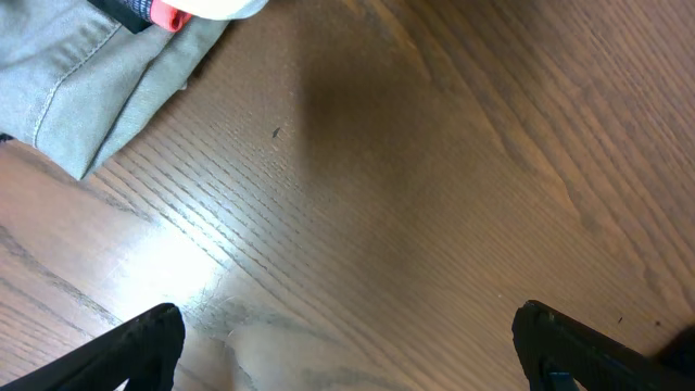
**How far from the camera would you say the spot at pixel (164, 225) is (centimeters)? Format: JSON**
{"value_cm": 22.4}

**Which is the more distant of the spot at pixel (506, 355) and the spot at pixel (147, 327)? Format: JSON**
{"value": "spot at pixel (506, 355)"}

**How far is the spot at pixel (667, 192) from where the picture was taken (centimeters)? Format: JSON**
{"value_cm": 28.0}

**What's the distance to the spot at pixel (388, 369) from the camera position (centimeters)? Format: JSON**
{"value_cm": 26.7}

**the spot at pixel (530, 345) or the spot at pixel (258, 240) nearer to camera
Format: JSON**
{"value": "spot at pixel (530, 345)"}

**how far the spot at pixel (506, 355) from the spot at pixel (667, 192)
(in centimeters) Format: JSON**
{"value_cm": 18.4}

